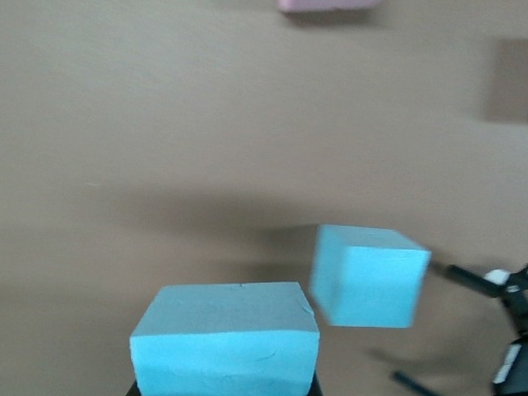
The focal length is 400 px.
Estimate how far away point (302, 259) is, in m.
0.329
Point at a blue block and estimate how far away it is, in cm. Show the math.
Position in the image: (224, 354)
Endpoints: (137, 381), (310, 381)
Span in the image = 310 − 137 = 173 px
Physical span ≈ 5.7 cm
Distance = focal length × physical span / span in the image = 400 × 5.7 / 173 = 13.2 cm
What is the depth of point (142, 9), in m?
0.265
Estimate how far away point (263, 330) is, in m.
0.129
